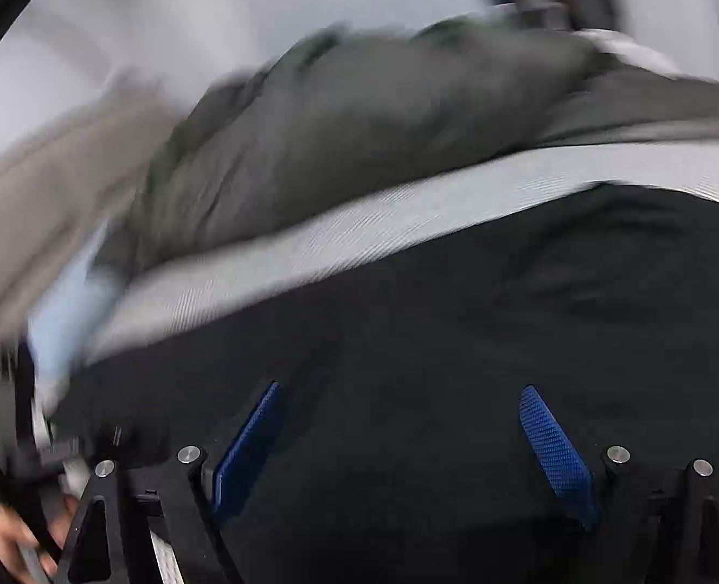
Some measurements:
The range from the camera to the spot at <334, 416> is 8.4 inches.
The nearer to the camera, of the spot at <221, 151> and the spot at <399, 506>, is the spot at <399, 506>.
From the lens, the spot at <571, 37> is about 19.0 inches away.
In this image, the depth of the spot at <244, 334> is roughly 12.8 inches.
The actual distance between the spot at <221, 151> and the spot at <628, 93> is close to 33.6 inches.
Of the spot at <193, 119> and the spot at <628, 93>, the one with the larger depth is the spot at <193, 119>.
